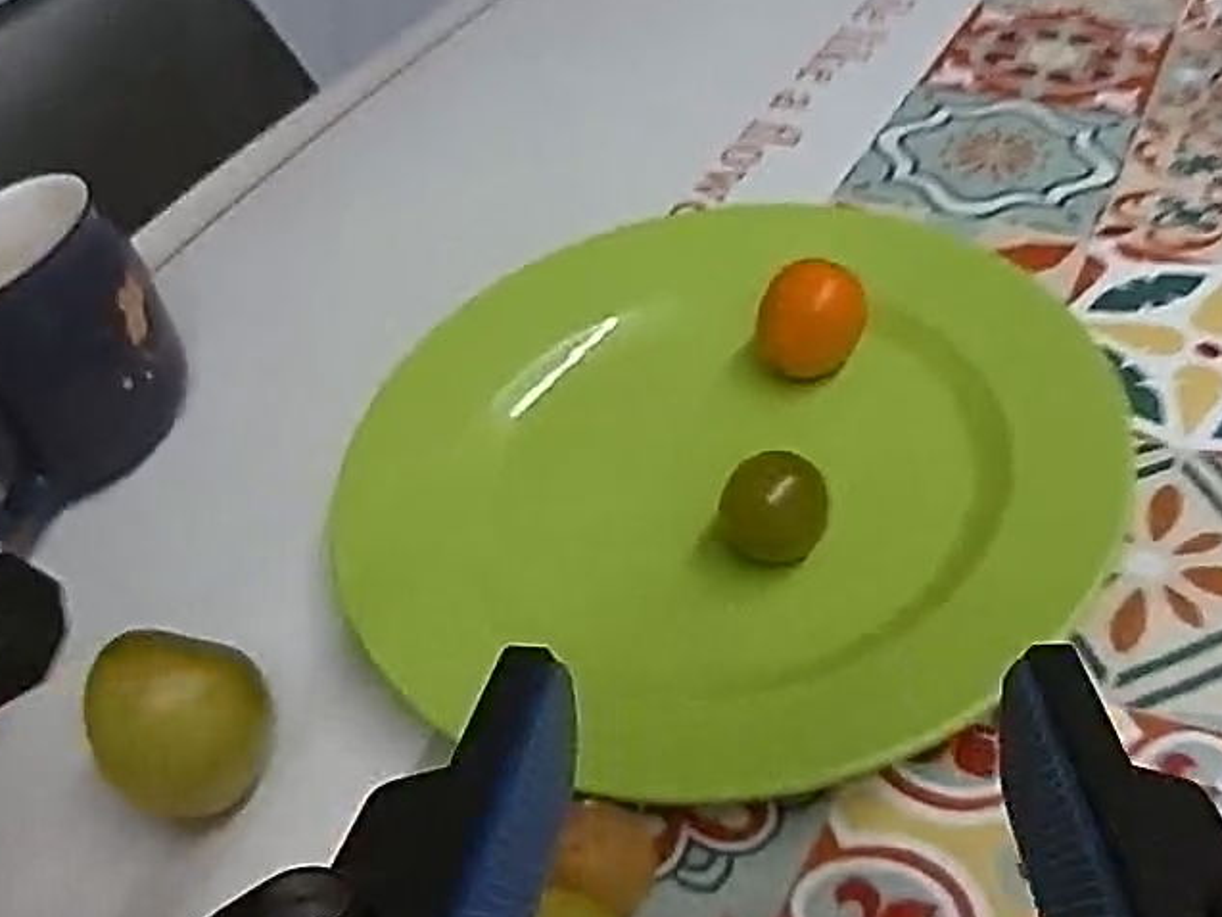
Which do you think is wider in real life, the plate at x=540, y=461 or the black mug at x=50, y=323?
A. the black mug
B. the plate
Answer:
B. the plate
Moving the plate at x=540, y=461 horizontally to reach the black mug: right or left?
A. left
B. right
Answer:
A. left
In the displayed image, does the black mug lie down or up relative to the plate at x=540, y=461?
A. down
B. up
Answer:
B. up
